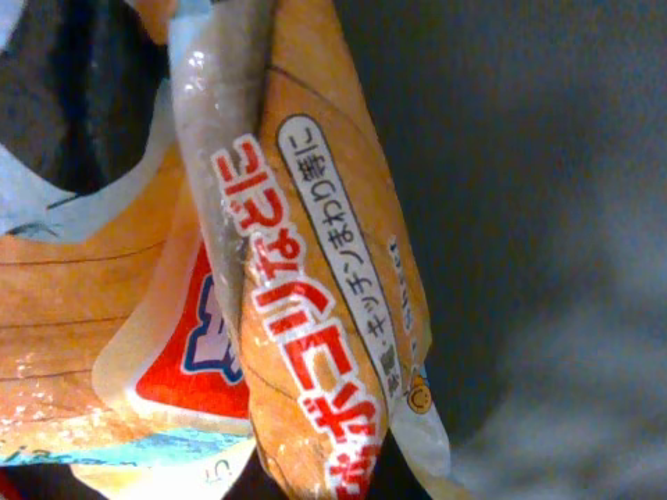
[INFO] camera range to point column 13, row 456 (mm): 99
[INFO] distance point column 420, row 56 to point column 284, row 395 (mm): 95
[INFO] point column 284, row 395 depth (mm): 69
